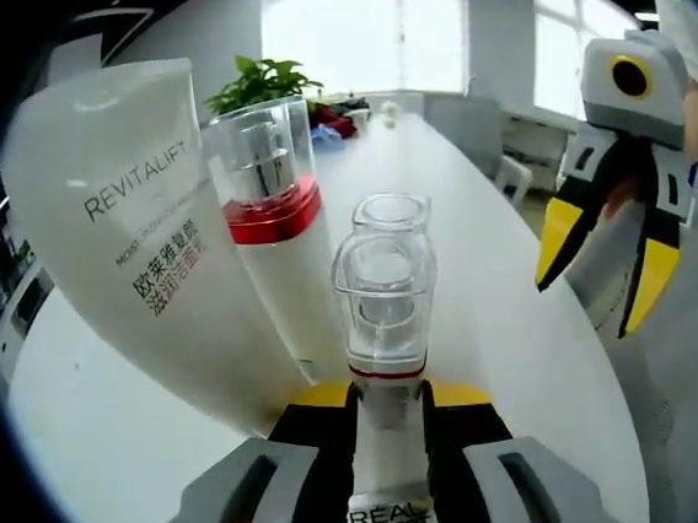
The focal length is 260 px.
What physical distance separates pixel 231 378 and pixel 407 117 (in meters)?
1.511

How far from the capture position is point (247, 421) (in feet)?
0.237

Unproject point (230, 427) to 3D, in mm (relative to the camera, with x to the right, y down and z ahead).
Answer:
(-44, 57, 70)

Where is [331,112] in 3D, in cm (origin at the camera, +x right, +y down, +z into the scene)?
(-7.9, -54.2, 83.8)

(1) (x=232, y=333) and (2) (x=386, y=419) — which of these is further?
(2) (x=386, y=419)

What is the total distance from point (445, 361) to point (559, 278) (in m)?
0.167

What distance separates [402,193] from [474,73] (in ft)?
6.478

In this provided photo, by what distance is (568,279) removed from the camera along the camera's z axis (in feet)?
0.660

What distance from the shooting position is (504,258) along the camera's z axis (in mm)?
246

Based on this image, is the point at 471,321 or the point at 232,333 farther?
the point at 471,321

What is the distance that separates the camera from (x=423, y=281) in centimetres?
6.7

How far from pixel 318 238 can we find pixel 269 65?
3.080 ft

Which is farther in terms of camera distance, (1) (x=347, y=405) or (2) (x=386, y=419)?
(2) (x=386, y=419)

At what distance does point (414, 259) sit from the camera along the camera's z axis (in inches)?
2.79

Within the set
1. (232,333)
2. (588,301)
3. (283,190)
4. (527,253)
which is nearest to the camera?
(232,333)

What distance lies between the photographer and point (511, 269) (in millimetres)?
230

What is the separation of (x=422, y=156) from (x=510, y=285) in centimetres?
44.8

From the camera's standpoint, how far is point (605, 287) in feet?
0.531

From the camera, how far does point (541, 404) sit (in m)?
0.120

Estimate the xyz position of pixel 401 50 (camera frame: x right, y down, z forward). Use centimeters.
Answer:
(34.1, -166.6, 152.1)

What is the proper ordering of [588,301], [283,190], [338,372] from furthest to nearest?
[588,301], [338,372], [283,190]

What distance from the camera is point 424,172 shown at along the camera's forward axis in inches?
18.68

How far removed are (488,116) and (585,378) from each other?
1473 millimetres
